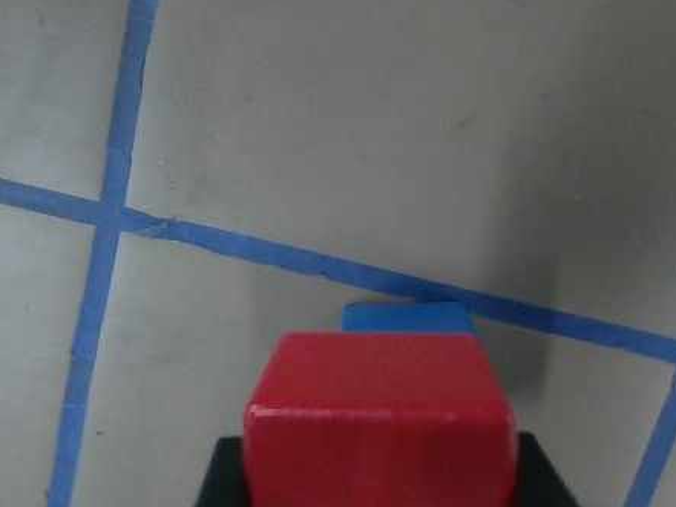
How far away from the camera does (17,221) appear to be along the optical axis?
0.915ft

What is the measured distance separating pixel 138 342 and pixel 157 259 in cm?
3.7

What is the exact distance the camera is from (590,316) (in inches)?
11.16

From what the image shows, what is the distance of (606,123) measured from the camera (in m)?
0.263

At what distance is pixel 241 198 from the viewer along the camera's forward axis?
274 mm

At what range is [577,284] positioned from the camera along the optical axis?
280 mm

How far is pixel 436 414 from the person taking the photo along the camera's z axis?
0.130m

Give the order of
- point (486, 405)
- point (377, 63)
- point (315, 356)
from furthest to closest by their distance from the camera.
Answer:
1. point (377, 63)
2. point (315, 356)
3. point (486, 405)

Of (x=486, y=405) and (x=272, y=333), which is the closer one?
(x=486, y=405)

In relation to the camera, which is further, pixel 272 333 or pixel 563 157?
pixel 272 333

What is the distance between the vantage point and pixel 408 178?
0.270 meters

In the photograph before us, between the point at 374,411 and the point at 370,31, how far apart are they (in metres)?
0.166

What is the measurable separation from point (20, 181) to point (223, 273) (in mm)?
87

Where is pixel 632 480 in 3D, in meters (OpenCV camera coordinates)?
(0.121, 0.093, 0.302)

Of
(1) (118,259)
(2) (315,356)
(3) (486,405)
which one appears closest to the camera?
(3) (486,405)

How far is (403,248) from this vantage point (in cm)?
27.8

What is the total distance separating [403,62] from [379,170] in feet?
0.135

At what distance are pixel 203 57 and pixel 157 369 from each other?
0.420ft

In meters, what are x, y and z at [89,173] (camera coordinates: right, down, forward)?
(-0.096, -0.031, 0.273)

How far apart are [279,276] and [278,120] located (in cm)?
6.2

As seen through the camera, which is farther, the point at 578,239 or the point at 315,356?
the point at 578,239

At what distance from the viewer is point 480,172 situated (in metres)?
0.269

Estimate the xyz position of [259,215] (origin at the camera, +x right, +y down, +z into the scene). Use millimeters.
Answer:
(-30, -15, 276)
